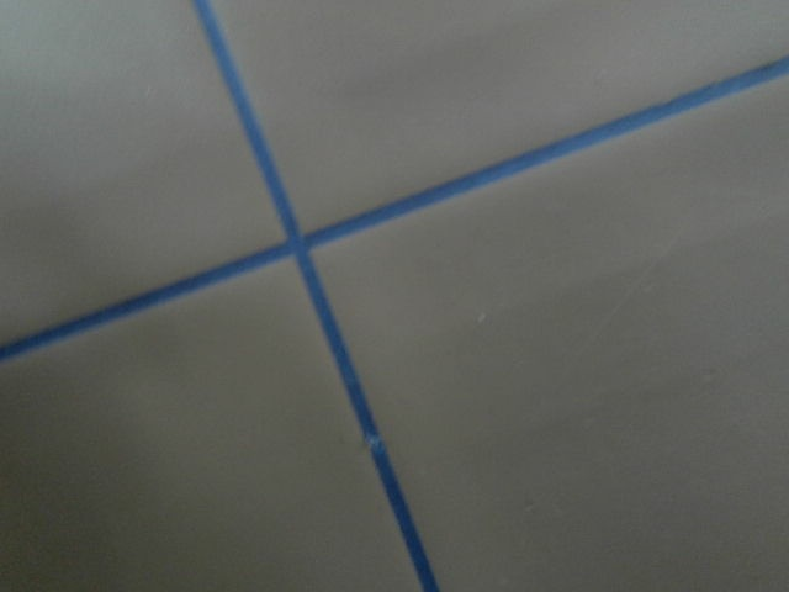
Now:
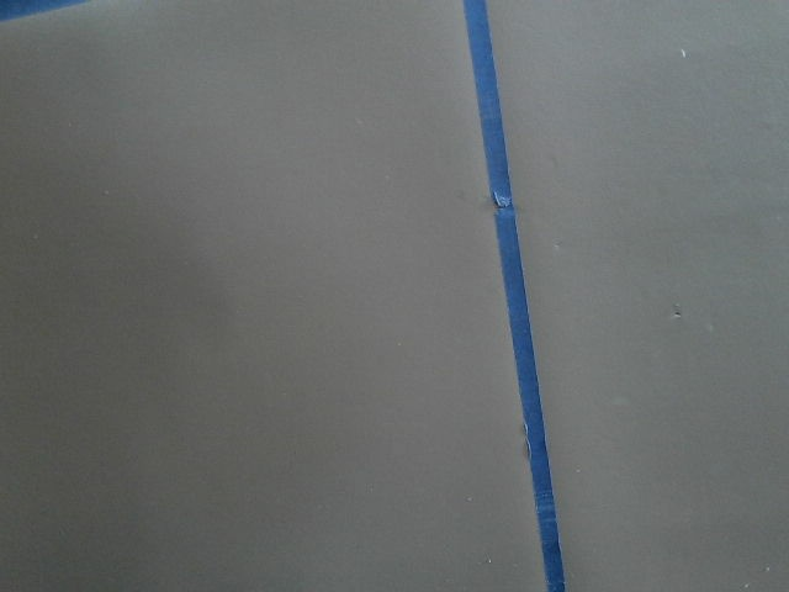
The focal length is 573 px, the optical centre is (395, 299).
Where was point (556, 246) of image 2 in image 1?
[423, 468]
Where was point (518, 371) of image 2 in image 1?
[416, 572]
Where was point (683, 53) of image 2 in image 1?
[480, 318]
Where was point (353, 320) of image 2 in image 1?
[277, 551]
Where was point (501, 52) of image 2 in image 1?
[350, 334]
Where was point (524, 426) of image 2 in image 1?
out of view
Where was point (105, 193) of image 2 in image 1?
[73, 482]
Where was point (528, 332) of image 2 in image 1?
[416, 539]
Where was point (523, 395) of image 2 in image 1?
[424, 590]
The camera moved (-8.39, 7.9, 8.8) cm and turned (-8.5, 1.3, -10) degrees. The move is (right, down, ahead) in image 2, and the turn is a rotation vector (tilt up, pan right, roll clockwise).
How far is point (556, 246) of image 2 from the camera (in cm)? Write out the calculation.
Same point in image 1: (423, 468)
Lens distortion: small
With the camera's turn undone = (423, 468) rotated by (8.5, -1.3, 10) degrees = (388, 380)
Shift in x = 388 - 556 = -168 px
Pixels from centre = 388 - 395 = -7 px
Depth = (focal length × move right - pixels from centre × move ahead) / shift = (573 × (-8.39) - (-7) × 8.8) / (-168) = (-4807.47 - (-61.6)) / (-168) = -4745.87 / (-168) = 28.2 cm
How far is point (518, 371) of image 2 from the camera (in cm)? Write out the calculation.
Same point in image 1: (416, 572)
Lens distortion: small
With the camera's turn undone = (416, 572) rotated by (8.5, -1.3, 10) degrees = (364, 473)
Shift in x = 364 - 518 = -154 px
Pixels from centre = 364 - 395 = -31 px
Depth = (focal length × move right - pixels from centre × move ahead) / shift = (573 × (-8.39) - (-31) × 8.8) / (-154) = (-4807.47 - (-272.8)) / (-154) = -4534.67 / (-154) = 29.4 cm
